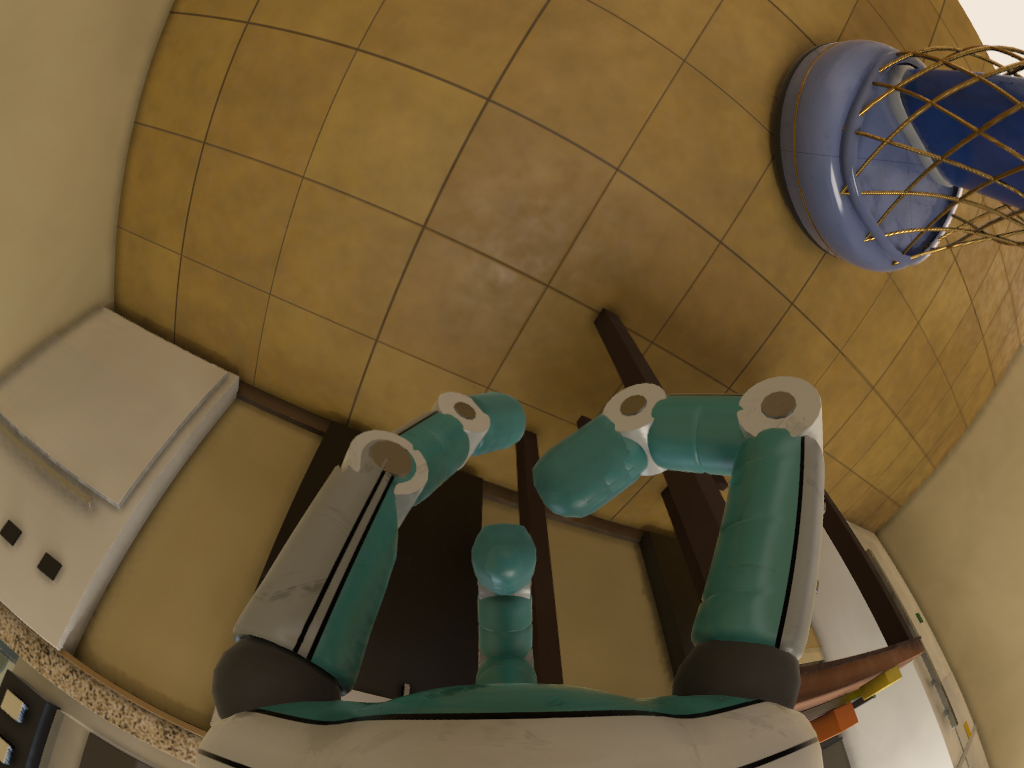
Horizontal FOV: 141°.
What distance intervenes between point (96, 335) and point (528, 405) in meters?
1.228

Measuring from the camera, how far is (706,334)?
97.3 cm

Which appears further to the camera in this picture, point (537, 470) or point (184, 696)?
point (184, 696)

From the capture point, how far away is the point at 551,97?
0.685 meters

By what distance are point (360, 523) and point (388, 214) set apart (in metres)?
0.866

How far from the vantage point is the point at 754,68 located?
24.36 inches

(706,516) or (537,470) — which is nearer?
(537,470)

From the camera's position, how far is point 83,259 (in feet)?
2.090

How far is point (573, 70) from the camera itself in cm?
65.4

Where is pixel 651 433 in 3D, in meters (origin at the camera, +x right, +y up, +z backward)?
(0.030, -0.011, -0.086)

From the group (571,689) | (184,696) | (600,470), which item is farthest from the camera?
(184,696)

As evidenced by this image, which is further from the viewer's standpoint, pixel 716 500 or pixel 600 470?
pixel 716 500

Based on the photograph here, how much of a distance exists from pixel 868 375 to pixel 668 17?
49.20 inches

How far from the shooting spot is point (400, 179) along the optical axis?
0.766m

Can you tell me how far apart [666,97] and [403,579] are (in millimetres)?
1141

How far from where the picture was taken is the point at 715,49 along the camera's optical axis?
606 millimetres

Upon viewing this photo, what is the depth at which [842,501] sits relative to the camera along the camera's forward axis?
1413 millimetres

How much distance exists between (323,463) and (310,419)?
19.9 cm

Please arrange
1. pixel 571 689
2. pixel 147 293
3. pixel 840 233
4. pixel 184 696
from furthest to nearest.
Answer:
pixel 147 293
pixel 840 233
pixel 184 696
pixel 571 689

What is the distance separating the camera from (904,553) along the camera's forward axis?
139.8 centimetres

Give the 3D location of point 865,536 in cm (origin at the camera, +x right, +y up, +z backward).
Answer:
(182.3, -78.6, -149.3)

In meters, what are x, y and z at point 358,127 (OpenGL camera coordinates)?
(-0.314, 0.525, -0.699)

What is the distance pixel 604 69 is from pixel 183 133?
0.967 m
